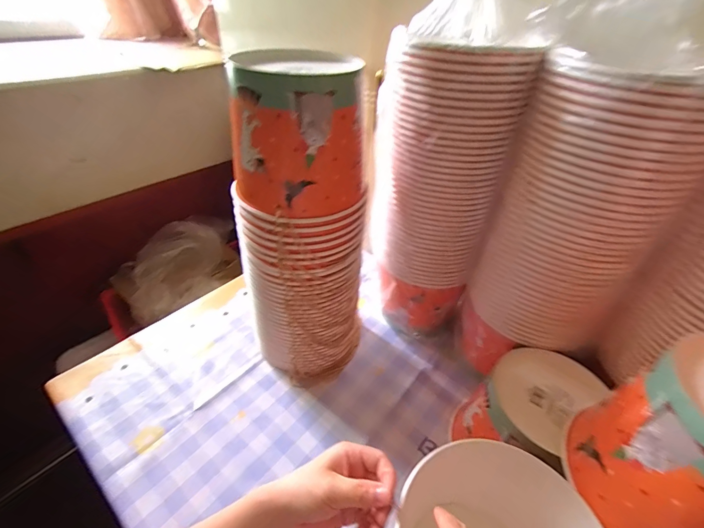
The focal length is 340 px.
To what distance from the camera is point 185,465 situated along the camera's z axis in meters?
0.415

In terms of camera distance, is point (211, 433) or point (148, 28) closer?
point (211, 433)

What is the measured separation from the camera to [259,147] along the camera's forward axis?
1.061 feet

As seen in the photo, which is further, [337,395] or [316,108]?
[337,395]

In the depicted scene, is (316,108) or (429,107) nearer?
(316,108)

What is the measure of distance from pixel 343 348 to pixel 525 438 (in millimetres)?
272

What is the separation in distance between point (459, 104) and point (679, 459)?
32.8 centimetres

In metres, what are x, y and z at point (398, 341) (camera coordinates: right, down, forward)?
(0.080, 0.132, 0.583)

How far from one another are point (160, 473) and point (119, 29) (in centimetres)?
140.7

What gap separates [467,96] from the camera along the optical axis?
334mm

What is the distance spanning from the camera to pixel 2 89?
1.850 feet

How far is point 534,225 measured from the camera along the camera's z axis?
1.140 feet

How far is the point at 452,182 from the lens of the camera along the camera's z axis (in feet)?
1.313

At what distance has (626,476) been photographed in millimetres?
252

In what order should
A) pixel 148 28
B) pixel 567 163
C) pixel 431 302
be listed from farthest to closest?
pixel 148 28 > pixel 431 302 > pixel 567 163

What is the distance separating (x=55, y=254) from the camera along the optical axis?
805 mm

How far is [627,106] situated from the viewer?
0.258 meters

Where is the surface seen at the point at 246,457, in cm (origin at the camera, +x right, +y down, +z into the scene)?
(-13.2, 24.4, 42.7)

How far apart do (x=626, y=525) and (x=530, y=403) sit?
12.5 cm

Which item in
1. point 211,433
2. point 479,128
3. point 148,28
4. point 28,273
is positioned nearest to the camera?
point 479,128

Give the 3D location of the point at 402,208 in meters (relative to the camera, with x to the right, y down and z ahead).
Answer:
(0.067, -0.073, 0.444)

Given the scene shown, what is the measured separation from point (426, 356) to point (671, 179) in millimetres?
388

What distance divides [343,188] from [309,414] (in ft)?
1.026
